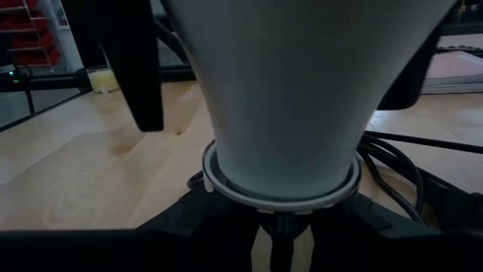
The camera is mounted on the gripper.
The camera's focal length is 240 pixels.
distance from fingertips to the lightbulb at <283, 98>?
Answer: Around 6.2 cm, I'd say.
